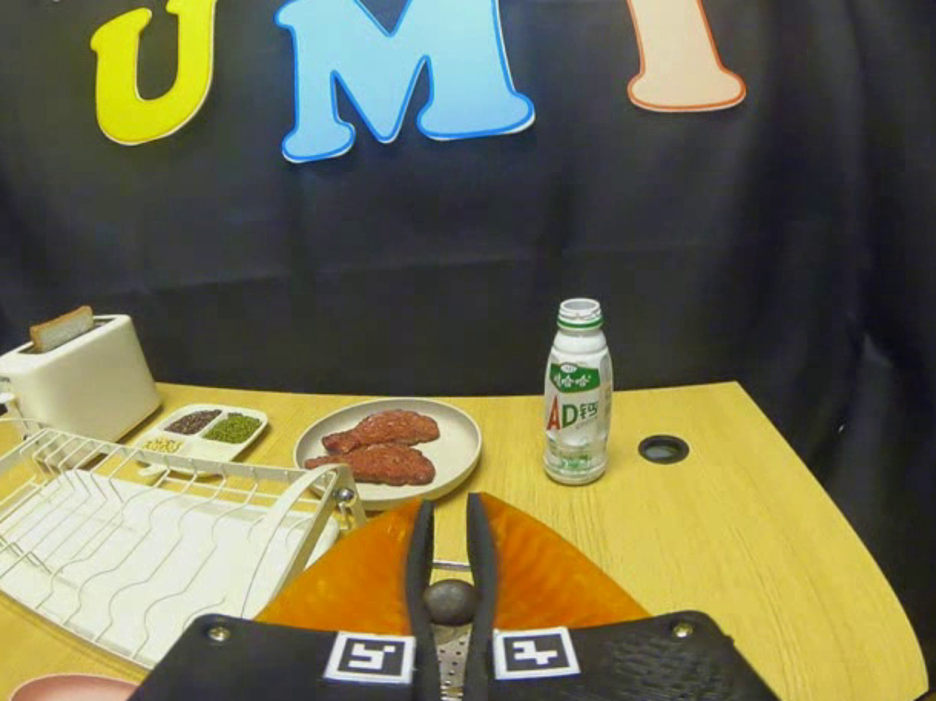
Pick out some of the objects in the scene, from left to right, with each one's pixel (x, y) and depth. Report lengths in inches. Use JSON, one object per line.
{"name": "brown fried chicken", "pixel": [376, 464], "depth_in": 18.9}
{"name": "brown fried chicken", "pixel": [385, 427], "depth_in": 21.7}
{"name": "white round plate", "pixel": [458, 447], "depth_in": 20.4}
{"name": "white green bottle", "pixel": [579, 382], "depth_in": 15.9}

